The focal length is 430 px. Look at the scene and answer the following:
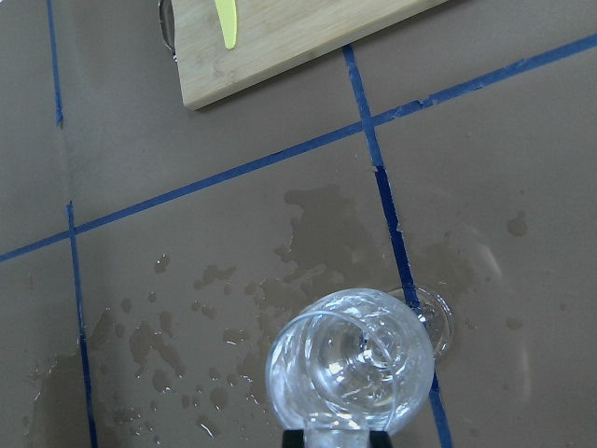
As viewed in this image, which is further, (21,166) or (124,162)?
(21,166)

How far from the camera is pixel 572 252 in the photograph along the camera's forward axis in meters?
0.326

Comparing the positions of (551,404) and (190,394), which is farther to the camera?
(190,394)

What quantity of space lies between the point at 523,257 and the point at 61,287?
0.530m

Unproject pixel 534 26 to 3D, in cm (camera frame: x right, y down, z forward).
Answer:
(19.2, -16.0, 35.2)

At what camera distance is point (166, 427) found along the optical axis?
46.3 cm

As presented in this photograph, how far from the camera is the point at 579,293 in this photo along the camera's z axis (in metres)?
0.321

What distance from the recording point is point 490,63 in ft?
1.192

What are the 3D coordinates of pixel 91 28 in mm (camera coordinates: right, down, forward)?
(-278, -260, 576)

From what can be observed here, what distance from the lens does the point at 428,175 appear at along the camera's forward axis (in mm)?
375

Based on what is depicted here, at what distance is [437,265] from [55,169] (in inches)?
19.86

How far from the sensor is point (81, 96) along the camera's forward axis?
0.571m

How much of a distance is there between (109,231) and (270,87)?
0.264 meters

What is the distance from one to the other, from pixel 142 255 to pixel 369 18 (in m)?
0.351

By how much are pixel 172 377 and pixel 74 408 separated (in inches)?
6.22

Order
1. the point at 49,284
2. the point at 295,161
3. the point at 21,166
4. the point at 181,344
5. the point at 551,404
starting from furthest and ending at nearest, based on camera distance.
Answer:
the point at 21,166
the point at 49,284
the point at 181,344
the point at 295,161
the point at 551,404

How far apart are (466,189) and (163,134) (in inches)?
13.39

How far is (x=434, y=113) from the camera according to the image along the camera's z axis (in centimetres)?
37.8

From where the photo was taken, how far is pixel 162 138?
1.658 ft

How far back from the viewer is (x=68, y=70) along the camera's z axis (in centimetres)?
58.8

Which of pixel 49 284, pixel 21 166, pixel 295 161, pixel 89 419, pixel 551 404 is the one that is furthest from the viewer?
pixel 21 166

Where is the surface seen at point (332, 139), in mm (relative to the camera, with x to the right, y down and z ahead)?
(32, -80, 416)

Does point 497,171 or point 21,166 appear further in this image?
point 21,166
